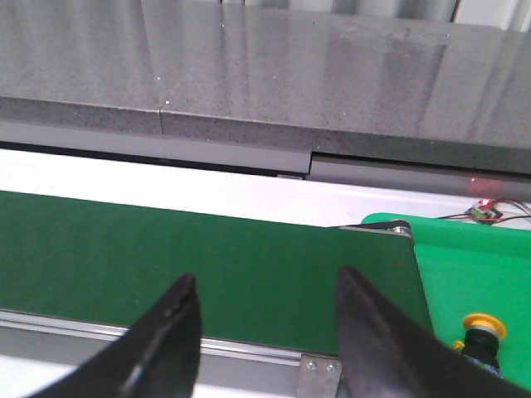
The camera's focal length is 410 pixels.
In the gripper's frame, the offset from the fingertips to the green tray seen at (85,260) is 0.17 m left, 0.13 m down and 0.24 m forward.
